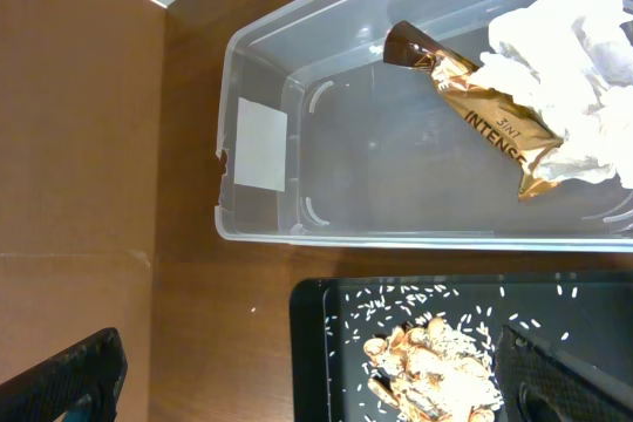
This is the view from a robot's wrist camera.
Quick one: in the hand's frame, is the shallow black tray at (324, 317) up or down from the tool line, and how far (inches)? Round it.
7 down
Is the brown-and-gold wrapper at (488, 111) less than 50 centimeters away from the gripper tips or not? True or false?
True
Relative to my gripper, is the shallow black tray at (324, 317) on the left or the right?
right
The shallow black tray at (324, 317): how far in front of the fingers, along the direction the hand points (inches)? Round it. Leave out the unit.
9
